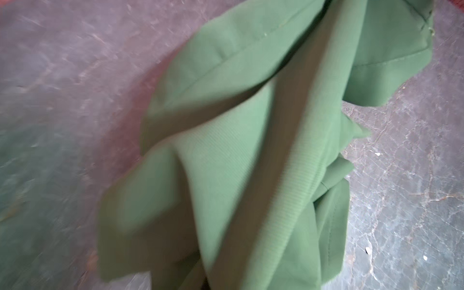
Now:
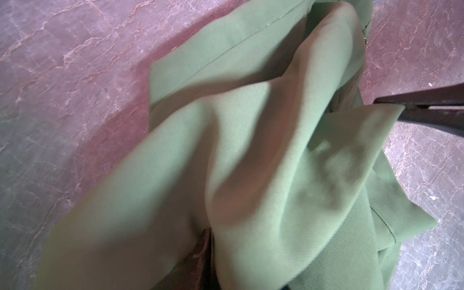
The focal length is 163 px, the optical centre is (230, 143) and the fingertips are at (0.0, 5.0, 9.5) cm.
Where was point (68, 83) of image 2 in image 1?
[83, 94]
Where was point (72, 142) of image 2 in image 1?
[87, 134]
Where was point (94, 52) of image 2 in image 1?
[100, 71]
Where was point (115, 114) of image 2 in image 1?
[118, 112]
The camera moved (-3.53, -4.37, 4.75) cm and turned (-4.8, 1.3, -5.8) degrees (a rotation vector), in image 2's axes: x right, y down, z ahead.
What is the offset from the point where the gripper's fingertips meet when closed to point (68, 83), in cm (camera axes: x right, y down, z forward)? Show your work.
Same point in image 1: (83, 94)
Lens distortion: small
With the camera's turn undone = (83, 94) rotated by (4.8, -1.3, 5.8) degrees = (78, 62)
Disparity in y = 62 - 83 = -21 px
Pixels from centre = 62 - 143 = -81 px
Depth = (focal length · move down - pixels from centre · move ahead) / disparity = (163 · (-4.37) - (-81) · 4.75) / (-21) = (-712.31 - (-384.75)) / (-21) = -327.56 / (-21) = 15.6 cm
Right of the camera ≈ -15.5 cm
Down from the camera ≈ -5.4 cm
From the fingertips = (right, down, depth) - fingertips = (-15.5, -5.4, 15.6) - (0.0, 5.0, 9.5) = (-15.5, -10.4, 6.1) cm
Would closing now pinch that exact spot? no
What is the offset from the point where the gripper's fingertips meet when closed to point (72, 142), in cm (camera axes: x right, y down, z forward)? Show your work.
Same point in image 1: (87, 134)
Lens distortion: small
With the camera's turn undone = (87, 134) rotated by (4.8, -1.3, 5.8) degrees = (81, 105)
Disparity in y = 105 - 142 = -37 px
Pixels from centre = 105 - 143 = -38 px
Depth = (focal length · move down - pixels from centre · move ahead) / disparity = (163 · (-4.37) - (-38) · 4.75) / (-37) = (-712.31 - (-180.5)) / (-37) = -531.81 / (-37) = 14.4 cm
Right of the camera = (x - centre x) · depth / focal length = (72 - 230) · 14.4 / 163 = -14.0 cm
Down from the camera = (y - centre y) · depth / focal length = (142 - 143) · 14.4 / 163 = -0.1 cm
From the fingertips = (right, down, depth) - fingertips = (-14.0, -0.1, 14.4) - (0.0, 5.0, 9.5) = (-14.0, -5.1, 4.9) cm
Would closing now pinch that exact spot? no
